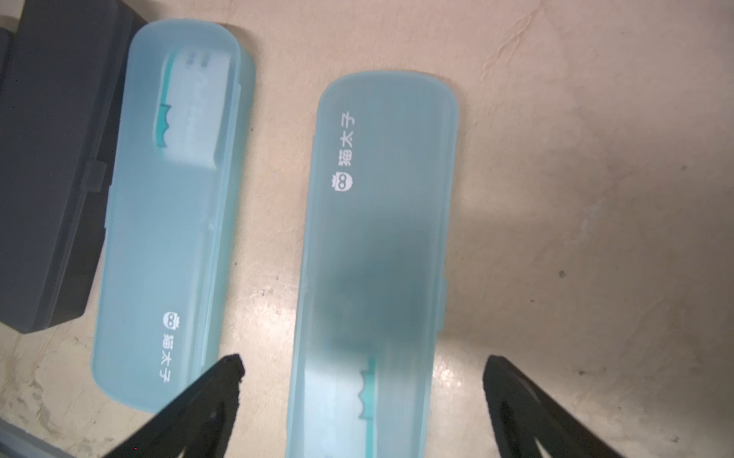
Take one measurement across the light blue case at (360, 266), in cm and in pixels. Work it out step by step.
Real span: about 7.4 cm
Edge pixels: (303, 261), (442, 274)
Apparent span = sqrt((442 - 303)^2 + (274 - 261)^2) = 140 px
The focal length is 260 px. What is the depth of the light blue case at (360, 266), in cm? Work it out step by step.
Depth = focal length * real span / apparent span = 260 * 7.4 / 140 = 13.7 cm
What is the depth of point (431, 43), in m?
0.148
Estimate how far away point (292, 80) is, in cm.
16.0
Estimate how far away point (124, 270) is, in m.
0.155
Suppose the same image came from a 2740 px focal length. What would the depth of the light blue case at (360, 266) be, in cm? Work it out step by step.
Depth = focal length * real span / apparent span = 2740 * 7.4 / 140 = 144.8 cm
